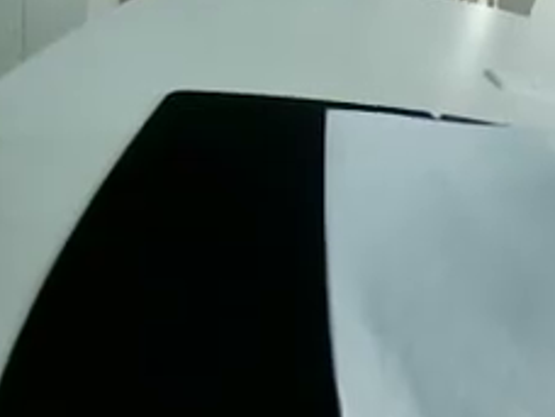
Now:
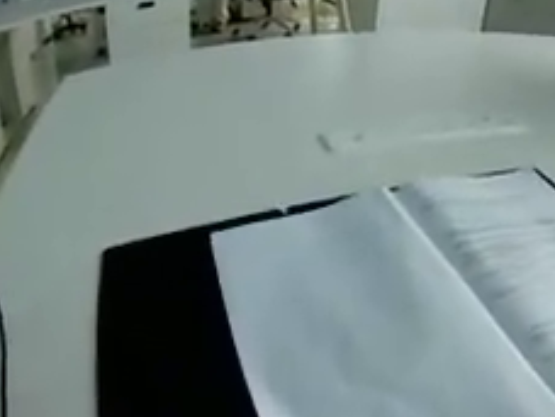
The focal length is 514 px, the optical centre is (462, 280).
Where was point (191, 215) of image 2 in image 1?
[304, 92]
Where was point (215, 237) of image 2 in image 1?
[332, 116]
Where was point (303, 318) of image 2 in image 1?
[451, 239]
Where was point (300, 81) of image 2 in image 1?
[462, 28]
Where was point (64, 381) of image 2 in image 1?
[30, 223]
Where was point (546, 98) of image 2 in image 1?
out of view
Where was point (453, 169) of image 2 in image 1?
out of view
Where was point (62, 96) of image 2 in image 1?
out of view
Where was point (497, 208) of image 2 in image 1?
out of view
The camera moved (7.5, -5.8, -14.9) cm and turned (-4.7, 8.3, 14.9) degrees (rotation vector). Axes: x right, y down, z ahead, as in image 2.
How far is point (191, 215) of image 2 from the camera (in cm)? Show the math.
In image 1: (304, 92)
Lens distortion: too large to triangulate
Depth by eye ≈ 45.5 cm
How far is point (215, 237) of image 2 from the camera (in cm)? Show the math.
In image 1: (332, 116)
Lens distortion: too large to triangulate
Depth by eye ≈ 43.2 cm
